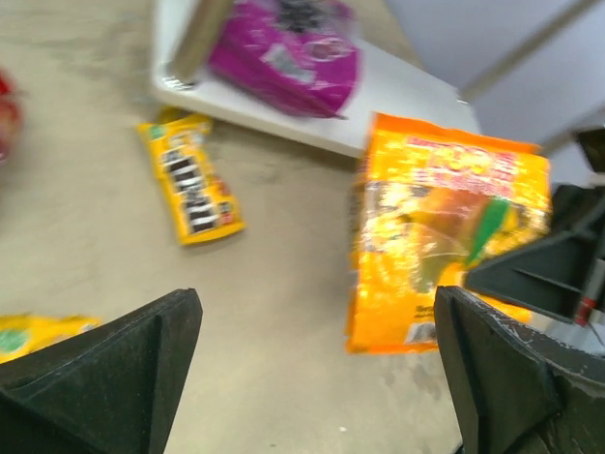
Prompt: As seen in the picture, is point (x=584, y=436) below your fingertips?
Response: yes

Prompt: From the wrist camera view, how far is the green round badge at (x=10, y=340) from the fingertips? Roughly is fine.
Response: 21 centimeters

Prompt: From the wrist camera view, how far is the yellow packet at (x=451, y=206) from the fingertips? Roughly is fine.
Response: 16 centimeters

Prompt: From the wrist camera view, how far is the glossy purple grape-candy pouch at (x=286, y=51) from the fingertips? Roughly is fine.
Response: 29 centimeters

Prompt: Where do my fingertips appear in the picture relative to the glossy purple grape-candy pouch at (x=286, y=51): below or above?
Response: below

